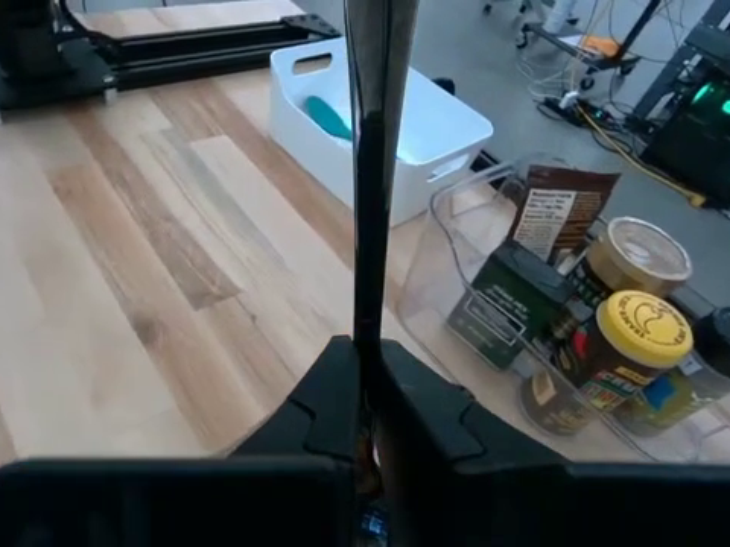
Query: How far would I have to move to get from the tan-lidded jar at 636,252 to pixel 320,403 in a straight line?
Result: 33 centimeters
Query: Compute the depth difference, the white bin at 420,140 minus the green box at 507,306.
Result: 19 centimeters
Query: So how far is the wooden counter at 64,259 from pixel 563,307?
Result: 37 centimeters
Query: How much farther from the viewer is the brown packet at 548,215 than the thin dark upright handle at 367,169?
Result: 30 centimeters
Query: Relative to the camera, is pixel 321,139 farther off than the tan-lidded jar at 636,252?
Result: yes
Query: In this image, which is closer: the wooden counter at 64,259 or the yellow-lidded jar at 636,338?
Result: the yellow-lidded jar
